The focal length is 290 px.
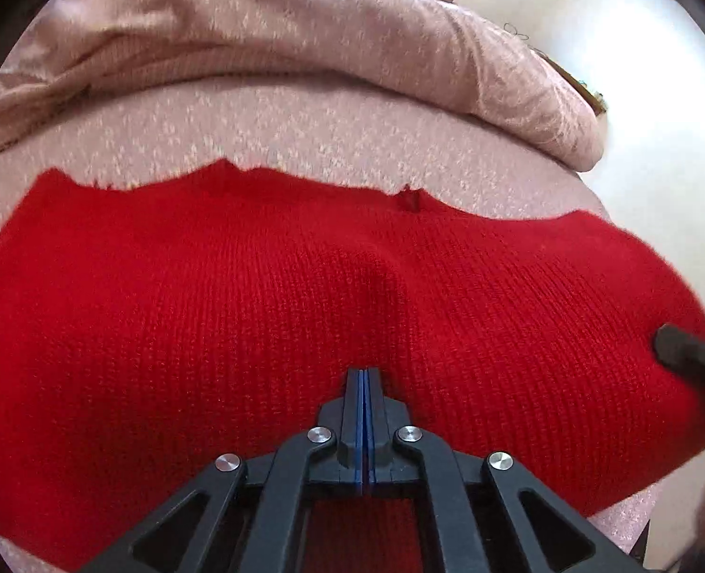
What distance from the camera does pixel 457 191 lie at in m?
0.261

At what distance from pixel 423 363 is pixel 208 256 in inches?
4.26

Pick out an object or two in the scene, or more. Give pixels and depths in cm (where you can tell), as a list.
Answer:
- pink flowered bed sheet (312,127): 23.9 cm
- bunched pink quilt (337,37)
- red knit garment (265,293): 11.9 cm

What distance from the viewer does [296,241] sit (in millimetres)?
144

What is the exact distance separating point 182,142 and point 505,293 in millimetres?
254

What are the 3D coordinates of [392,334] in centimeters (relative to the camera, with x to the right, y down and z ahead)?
(1.6, 2.0, 11.8)

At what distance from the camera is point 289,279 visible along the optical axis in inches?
4.98

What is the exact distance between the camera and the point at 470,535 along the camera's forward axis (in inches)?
1.51

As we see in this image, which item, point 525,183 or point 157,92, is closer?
point 157,92

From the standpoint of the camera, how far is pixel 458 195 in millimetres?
259

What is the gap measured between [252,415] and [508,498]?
0.280ft

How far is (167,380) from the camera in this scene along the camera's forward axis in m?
0.085

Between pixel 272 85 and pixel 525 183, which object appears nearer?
pixel 272 85

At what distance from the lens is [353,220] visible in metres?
0.174

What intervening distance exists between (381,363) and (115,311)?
115mm

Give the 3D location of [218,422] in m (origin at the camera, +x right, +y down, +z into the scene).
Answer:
(-0.048, 0.048, 0.088)

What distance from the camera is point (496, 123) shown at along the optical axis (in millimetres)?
381

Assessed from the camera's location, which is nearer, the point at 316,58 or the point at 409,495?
the point at 409,495
